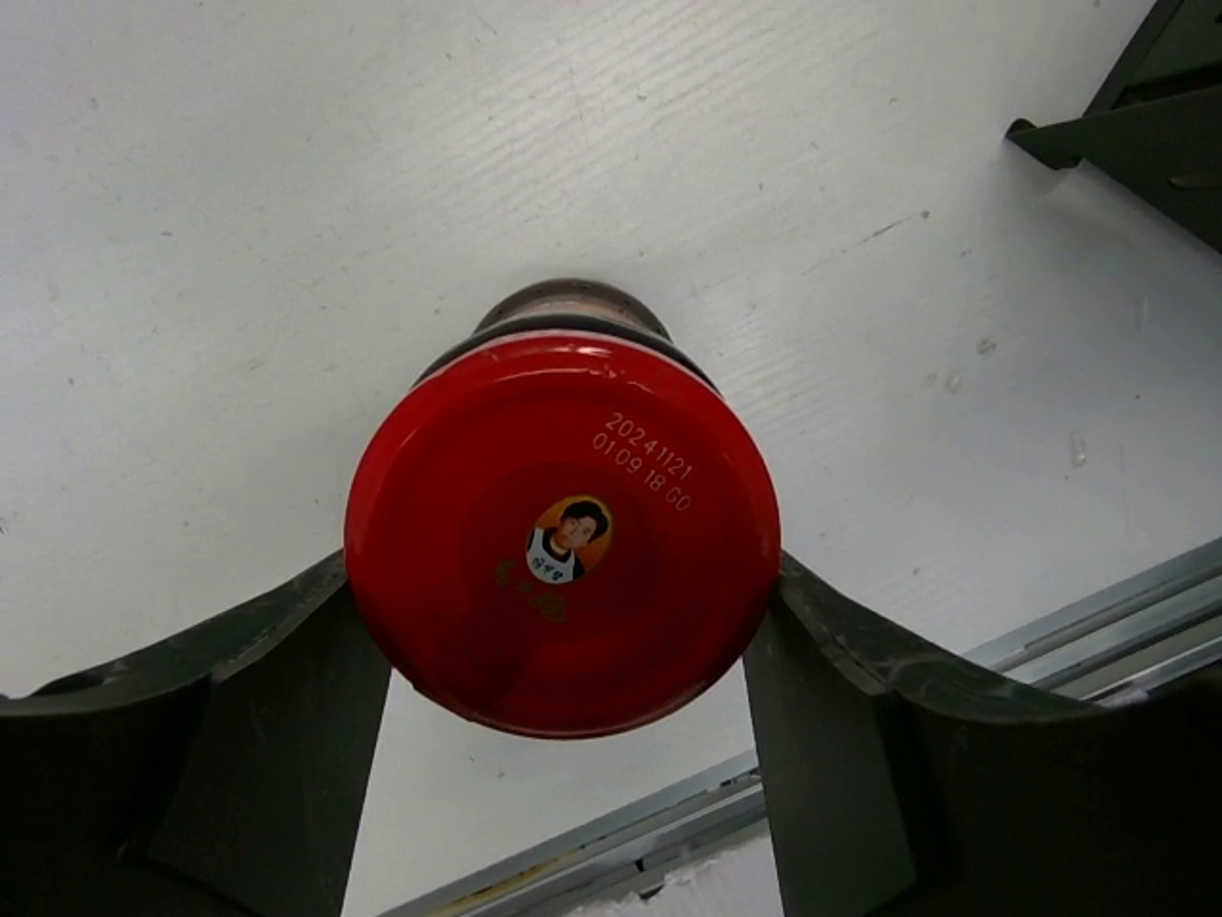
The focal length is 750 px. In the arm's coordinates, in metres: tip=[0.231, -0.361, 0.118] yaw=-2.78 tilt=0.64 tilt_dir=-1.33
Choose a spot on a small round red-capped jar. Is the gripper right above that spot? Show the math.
Small round red-capped jar: pixel (564, 554)
Where the gripper would land: (569, 550)
Offset right in the image ≈ -0.003 m
Offset up in the image ≈ 0.013 m
Image right, in the arm's axes = (cos(yaw), sin(yaw)) = (cos(-2.78), sin(-2.78)) = (-0.935, -0.354)
Image up, in the arm's axes = (-sin(yaw), cos(yaw)) = (0.354, -0.935)
Move = offset right × image right + offset up × image up = -0.003 × (-0.935, -0.354) + 0.013 × (0.354, -0.935) = (0.007, -0.011) m
New position = tip + move = (0.231, -0.361) + (0.007, -0.011) = (0.238, -0.372) m
Length of the move = √(0.007² + (-0.011)²) = 0.013 m
Lined up (within 0.02 m)? 0.013 < 0.02, so yes
